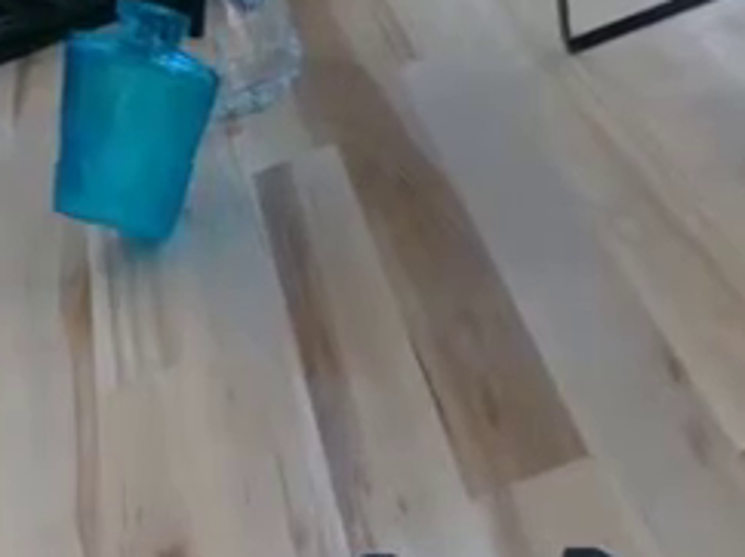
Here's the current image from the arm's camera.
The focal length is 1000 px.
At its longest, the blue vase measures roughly 0.099 m.
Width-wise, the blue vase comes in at 0.062 m.
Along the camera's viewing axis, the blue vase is 0.438 m out.
